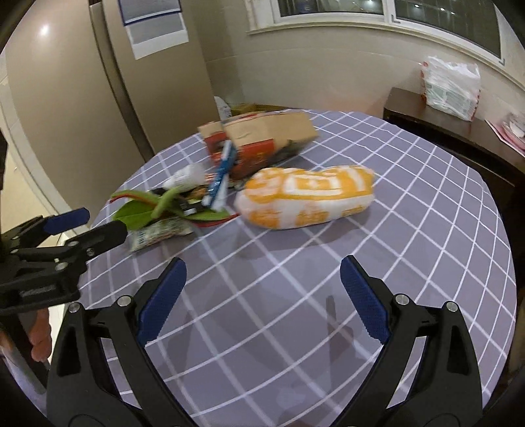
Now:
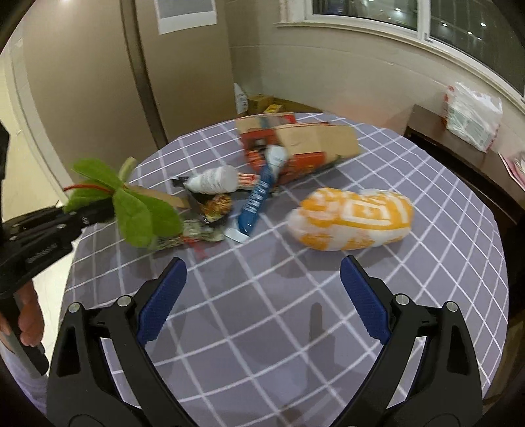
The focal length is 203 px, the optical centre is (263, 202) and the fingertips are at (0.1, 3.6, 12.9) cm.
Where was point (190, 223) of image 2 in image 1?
[163, 222]
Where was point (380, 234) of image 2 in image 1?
[332, 204]
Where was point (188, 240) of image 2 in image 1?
[162, 237]
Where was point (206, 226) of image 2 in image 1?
[176, 222]
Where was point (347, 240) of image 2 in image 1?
[297, 214]
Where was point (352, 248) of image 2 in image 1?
[308, 222]
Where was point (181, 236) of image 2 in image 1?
[157, 234]
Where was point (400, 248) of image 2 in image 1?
[368, 220]
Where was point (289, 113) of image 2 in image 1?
[254, 113]
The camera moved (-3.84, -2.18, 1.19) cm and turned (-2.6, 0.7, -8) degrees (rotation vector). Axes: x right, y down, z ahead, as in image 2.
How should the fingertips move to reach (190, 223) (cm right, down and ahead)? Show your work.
Match in image 1: (163, 222)
Lens distortion: too large to triangulate
Depth ≈ 17.4 cm
Right of the camera ≈ -6.6 cm
Down from the camera ≈ 1.9 cm
Offset = (right, down, depth) − fingertips = (-6.6, 1.9, 17.4) − (0.1, 3.6, 12.9) = (-6.7, -1.7, 4.5) cm
Between the fingers? no
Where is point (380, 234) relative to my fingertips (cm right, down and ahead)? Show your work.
Match in image 1: (332, 204)
Lens distortion: too large to triangulate
Depth ≈ 13.2 cm
Right of the camera ≈ 8.7 cm
Down from the camera ≈ 2.4 cm
Offset = (right, down, depth) − fingertips = (8.7, 2.4, 13.2) − (0.1, 3.6, 12.9) = (8.6, -1.2, 0.3) cm
Between the fingers? no
